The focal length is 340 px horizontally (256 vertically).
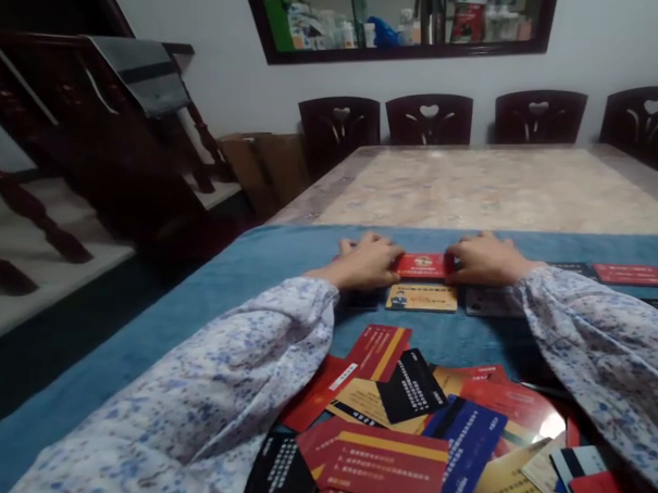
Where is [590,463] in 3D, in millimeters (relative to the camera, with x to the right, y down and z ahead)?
(177, 200, 196)

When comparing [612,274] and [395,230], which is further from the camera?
[395,230]

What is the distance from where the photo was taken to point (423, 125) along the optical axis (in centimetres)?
161.9

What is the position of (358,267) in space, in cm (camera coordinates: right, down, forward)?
(3.3, 3.1, 37.3)

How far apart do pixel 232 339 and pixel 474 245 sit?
0.885 ft

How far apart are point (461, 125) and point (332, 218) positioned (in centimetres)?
127.4

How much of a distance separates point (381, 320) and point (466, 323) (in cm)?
9.9

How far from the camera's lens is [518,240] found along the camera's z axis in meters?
0.53

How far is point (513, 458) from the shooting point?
0.22 meters

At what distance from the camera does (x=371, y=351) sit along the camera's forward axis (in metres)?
0.35

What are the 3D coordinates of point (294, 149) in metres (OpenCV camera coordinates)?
(-0.173, -0.707, 2.000)

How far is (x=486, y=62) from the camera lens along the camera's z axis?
1497 mm

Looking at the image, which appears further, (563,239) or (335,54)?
(335,54)

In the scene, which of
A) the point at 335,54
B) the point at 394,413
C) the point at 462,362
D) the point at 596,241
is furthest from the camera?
the point at 335,54

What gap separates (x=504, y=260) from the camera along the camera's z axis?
33.2 centimetres

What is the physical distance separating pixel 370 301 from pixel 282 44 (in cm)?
188.4

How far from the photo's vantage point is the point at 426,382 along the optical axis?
0.30 metres

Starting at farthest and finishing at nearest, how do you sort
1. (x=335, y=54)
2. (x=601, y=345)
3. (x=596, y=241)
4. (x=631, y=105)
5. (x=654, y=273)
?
(x=335, y=54)
(x=631, y=105)
(x=596, y=241)
(x=654, y=273)
(x=601, y=345)

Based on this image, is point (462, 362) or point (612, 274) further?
point (612, 274)

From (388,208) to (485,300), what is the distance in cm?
40.1

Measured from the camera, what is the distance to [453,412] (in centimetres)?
26.2

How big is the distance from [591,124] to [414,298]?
170.5 cm

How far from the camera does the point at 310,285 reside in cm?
33.1
